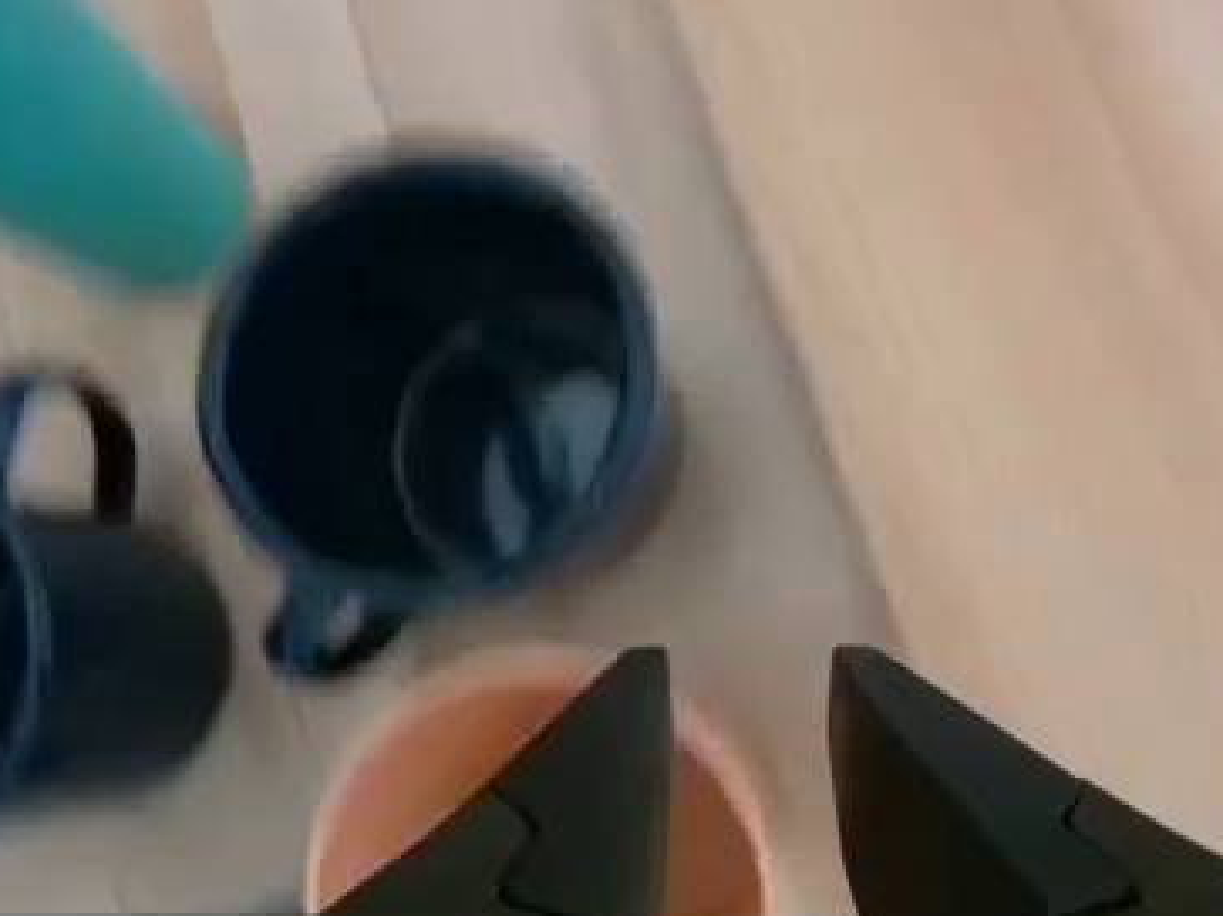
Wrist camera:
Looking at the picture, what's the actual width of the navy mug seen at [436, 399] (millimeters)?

99 mm

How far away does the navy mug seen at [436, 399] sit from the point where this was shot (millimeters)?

320 mm

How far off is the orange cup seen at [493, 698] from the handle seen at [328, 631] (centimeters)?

8.6 cm

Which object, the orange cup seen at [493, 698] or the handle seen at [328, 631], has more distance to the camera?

The handle

